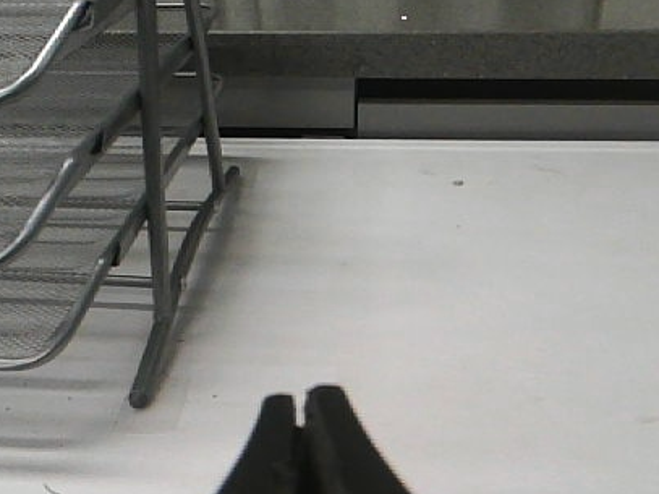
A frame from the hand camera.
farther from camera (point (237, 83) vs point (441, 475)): point (237, 83)
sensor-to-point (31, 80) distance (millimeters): 312
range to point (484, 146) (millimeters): 679
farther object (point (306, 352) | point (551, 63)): point (551, 63)
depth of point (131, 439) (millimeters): 373
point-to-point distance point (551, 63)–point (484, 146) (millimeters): 83
